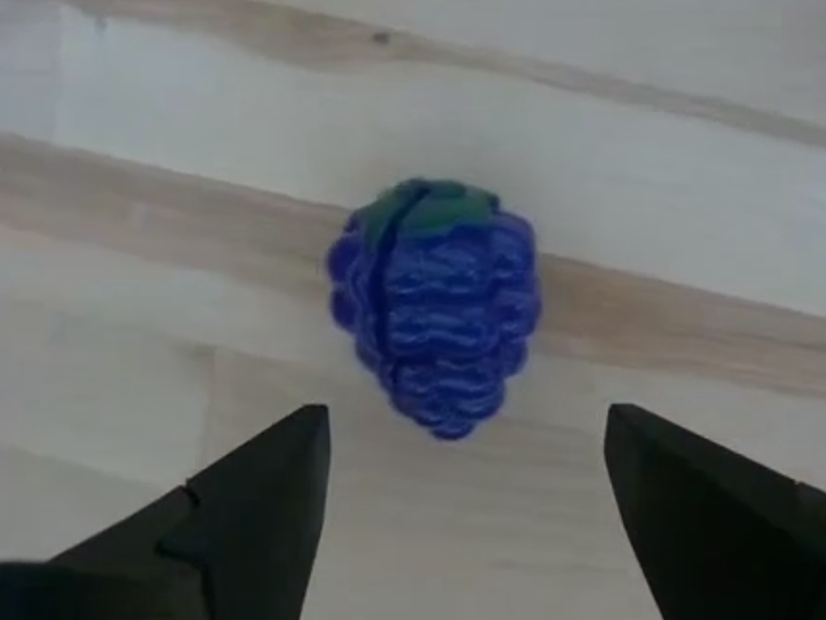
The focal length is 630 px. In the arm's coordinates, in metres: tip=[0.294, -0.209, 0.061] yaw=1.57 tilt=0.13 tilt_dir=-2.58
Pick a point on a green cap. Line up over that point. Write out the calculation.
Green cap: at (460, 209)
Spot straight below the gripper: (471, 377)
Offset right in the picture ≈ -0.003 m
Offset up in the picture ≈ 0.037 m
Picture right, in the arm's axes = (cos(yaw), sin(yaw)) = (cos(1.57), sin(1.57)) = (0.001, 1.000)
Picture up, in the arm's axes = (-sin(yaw), cos(yaw)) = (-1.000, 0.001)
Move = offset right × picture right + offset up × picture up = -0.003 × (0.001, 1.000) + 0.037 × (-1.000, 0.001) = (-0.037, -0.003) m
Target = tip + move = (0.294, -0.209) + (-0.037, -0.003) = (0.257, -0.212) m
Length of the move = √((-0.037)² + (-0.003)²) = 0.037 m
Already lined up (within 0.02 m)? 0.037 ≥ 0.02, so no
